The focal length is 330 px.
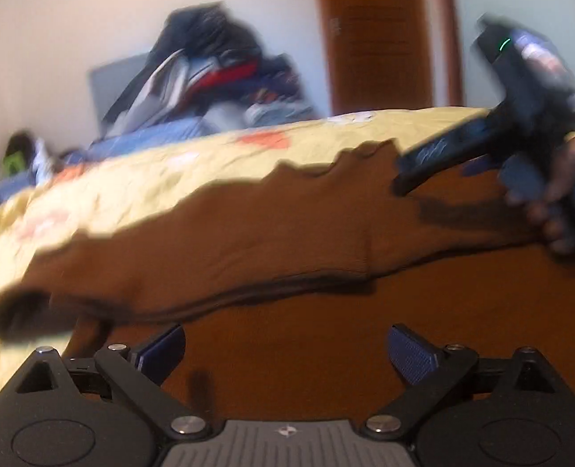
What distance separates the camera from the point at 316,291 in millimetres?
200

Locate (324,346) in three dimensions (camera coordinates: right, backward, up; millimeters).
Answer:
(19, -163, -57)

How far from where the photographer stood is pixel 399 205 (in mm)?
269

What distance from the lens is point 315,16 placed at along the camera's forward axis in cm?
207.0

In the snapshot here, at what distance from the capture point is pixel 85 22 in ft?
5.95

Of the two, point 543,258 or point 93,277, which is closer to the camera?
point 543,258

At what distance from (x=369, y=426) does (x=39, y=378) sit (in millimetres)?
91

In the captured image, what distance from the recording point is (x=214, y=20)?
5.737ft

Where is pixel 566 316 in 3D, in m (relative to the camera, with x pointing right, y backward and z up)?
(0.163, -0.139, -0.046)

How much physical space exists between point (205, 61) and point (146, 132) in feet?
3.47

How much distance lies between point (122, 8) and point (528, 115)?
8.808 feet

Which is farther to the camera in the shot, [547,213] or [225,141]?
[225,141]

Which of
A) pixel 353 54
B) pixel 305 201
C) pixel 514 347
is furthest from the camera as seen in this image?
pixel 353 54

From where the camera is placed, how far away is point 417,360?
106 millimetres

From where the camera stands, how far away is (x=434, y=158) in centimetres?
21.1

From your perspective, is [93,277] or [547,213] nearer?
[547,213]

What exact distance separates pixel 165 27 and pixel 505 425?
2.33m

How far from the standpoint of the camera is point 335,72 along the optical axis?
228.1 cm

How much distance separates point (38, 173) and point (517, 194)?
0.89 metres

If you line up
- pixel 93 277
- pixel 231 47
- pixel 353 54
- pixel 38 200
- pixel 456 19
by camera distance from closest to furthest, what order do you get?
pixel 93 277, pixel 38 200, pixel 456 19, pixel 231 47, pixel 353 54

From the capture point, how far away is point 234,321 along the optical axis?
0.19m

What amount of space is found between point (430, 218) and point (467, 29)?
4.761ft

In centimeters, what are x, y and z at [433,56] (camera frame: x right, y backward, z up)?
(118.1, -225.0, 145.3)
